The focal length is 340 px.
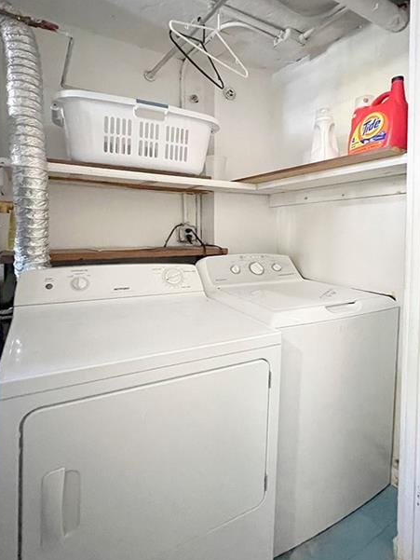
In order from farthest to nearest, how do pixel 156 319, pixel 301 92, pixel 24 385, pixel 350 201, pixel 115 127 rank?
pixel 301 92 → pixel 350 201 → pixel 115 127 → pixel 156 319 → pixel 24 385

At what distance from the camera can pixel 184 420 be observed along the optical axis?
3.20ft

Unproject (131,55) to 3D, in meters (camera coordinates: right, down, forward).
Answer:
(-0.46, -1.32, 2.02)

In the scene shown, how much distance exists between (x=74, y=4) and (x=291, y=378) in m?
2.00

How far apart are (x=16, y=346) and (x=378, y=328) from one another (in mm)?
1446

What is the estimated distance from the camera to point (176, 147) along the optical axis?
169cm

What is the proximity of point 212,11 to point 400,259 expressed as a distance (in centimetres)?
143

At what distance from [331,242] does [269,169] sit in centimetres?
80

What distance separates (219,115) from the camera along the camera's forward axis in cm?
224

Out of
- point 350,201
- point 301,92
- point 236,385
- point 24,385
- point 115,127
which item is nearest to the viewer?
point 24,385

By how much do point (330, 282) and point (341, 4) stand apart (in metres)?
1.33

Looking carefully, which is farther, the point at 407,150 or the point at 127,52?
the point at 127,52

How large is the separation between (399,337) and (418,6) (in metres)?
1.32

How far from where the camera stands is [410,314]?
1202 millimetres

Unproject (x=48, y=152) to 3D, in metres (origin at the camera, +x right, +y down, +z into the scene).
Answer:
(-0.87, -0.69, 1.88)

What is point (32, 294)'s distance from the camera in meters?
1.38

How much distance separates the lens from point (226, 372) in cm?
104

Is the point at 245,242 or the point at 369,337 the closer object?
the point at 369,337

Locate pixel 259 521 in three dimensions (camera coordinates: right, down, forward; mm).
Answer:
(169, 824, 1160)

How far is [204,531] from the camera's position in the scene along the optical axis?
104 centimetres

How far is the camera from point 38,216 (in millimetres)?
1405

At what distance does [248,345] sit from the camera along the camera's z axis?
108 centimetres

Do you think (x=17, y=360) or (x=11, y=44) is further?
(x=11, y=44)
